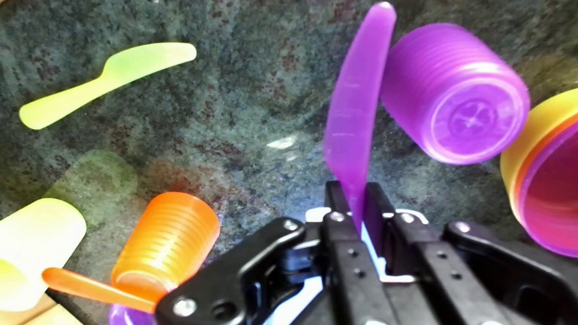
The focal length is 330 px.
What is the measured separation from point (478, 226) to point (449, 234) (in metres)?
0.014

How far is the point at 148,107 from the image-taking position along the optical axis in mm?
280

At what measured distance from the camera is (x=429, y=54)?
186 mm

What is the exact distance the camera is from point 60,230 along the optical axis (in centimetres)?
31.7

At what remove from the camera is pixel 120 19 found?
0.808 feet

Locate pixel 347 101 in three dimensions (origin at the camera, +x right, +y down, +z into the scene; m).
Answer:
(0.025, -0.028, 0.151)

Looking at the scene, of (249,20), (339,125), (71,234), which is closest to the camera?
(339,125)

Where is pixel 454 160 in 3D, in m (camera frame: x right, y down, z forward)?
(0.092, -0.002, 0.186)

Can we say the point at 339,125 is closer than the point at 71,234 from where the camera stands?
Yes

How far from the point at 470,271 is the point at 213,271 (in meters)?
0.070

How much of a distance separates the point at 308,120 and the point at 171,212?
5.85 inches

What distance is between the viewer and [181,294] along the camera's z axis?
8.6cm

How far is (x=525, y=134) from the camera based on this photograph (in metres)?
0.234

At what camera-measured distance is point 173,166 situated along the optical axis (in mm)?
307

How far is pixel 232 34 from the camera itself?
0.801ft

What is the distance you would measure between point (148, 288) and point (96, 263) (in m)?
0.167

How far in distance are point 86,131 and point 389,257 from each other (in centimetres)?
28.6

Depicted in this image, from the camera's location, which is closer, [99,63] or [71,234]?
[99,63]

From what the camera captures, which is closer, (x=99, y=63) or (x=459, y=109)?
(x=459, y=109)

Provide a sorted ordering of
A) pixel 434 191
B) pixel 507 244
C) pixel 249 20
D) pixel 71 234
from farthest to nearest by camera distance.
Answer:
pixel 71 234 > pixel 434 191 > pixel 249 20 > pixel 507 244

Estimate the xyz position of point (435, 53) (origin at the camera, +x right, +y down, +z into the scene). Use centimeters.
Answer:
(8.0, -6.1, 18.3)

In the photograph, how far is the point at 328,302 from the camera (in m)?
0.085

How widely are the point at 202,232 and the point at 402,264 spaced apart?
23.4 centimetres
